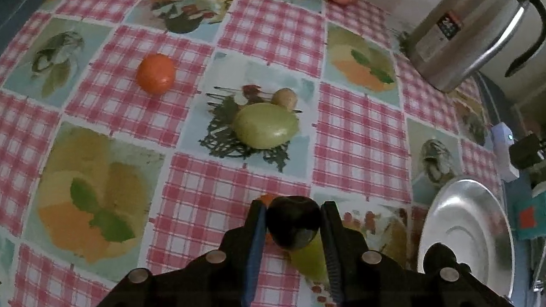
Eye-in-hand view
Q1. If this photo were printed on thin paper and viewed through the back against a light, would the steel kettle appear to the right or left of the green fruit seen at column 260, row 124?
Options: right | left
A1. left

Q2. With scissors working down from the picture's top, which of the green fruit seen at column 260, row 124 or the steel kettle do they reach first?
Options: the green fruit | the steel kettle
A2. the steel kettle

Q3. A curtain drawn across the picture starting from the right side would cover which first, the green fruit seen at column 260, row 124 or the steel kettle?
Options: the steel kettle | the green fruit
A3. the steel kettle

